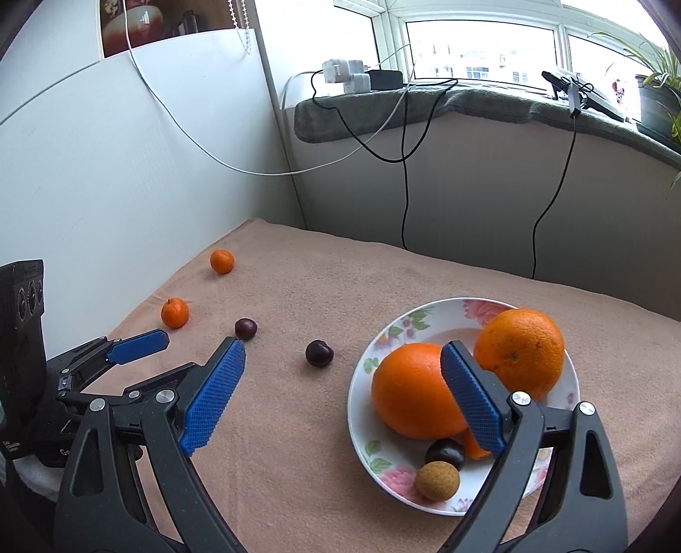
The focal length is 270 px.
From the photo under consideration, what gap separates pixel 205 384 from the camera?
0.077m

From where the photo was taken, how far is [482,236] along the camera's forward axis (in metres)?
0.390

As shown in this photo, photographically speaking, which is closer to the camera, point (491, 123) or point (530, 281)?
point (530, 281)

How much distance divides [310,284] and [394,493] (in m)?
0.247

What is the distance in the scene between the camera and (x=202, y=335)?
284 millimetres

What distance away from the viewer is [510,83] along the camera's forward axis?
687 millimetres

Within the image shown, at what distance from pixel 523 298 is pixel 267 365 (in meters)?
0.276

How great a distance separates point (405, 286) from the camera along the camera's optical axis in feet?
0.952

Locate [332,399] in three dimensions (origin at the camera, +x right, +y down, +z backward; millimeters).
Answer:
(-7, 102, -207)

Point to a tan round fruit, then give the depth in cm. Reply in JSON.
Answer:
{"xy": [438, 480], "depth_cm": 11.0}

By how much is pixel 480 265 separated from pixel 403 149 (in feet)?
0.778

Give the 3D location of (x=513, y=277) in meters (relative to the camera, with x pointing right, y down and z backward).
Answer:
(0.202, 0.003, -0.266)

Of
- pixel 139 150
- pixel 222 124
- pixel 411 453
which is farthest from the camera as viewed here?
pixel 222 124

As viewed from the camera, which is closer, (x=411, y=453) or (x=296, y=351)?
(x=411, y=453)

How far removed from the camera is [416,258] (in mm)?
324

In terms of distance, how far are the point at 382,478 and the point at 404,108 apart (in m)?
0.435

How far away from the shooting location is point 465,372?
8.5 centimetres

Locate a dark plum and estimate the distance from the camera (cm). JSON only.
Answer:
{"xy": [444, 454], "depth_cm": 13.0}

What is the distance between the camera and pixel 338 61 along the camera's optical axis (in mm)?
356
